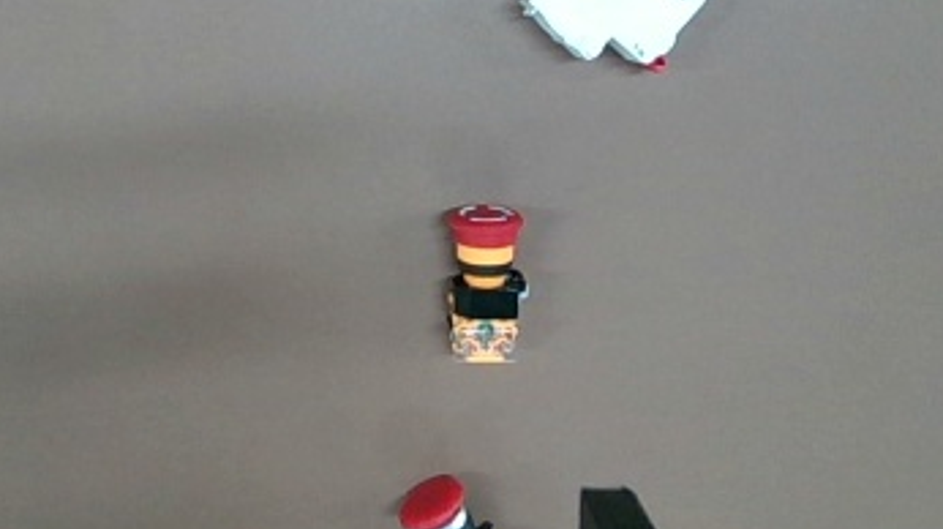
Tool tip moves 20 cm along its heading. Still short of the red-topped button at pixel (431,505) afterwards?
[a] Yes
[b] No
a
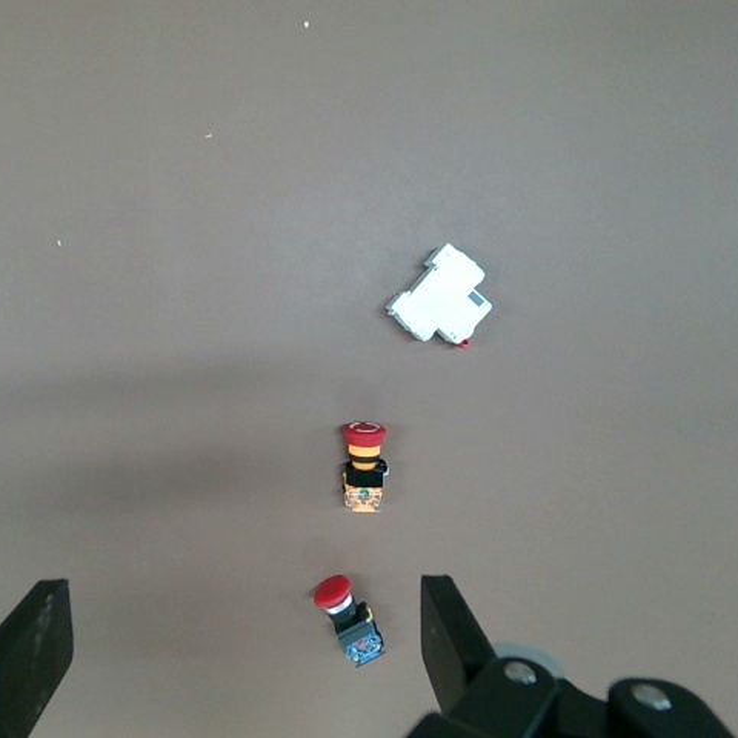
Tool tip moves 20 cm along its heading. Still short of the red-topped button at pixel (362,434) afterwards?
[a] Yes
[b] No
a
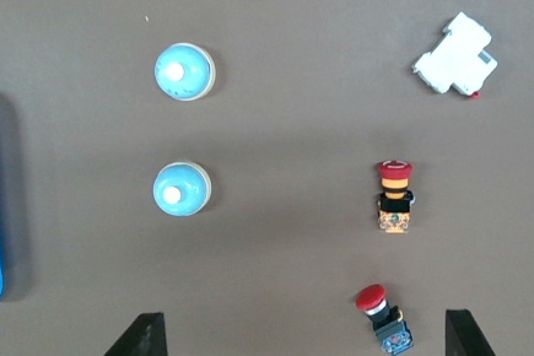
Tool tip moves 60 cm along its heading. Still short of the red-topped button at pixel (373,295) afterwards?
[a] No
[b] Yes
a
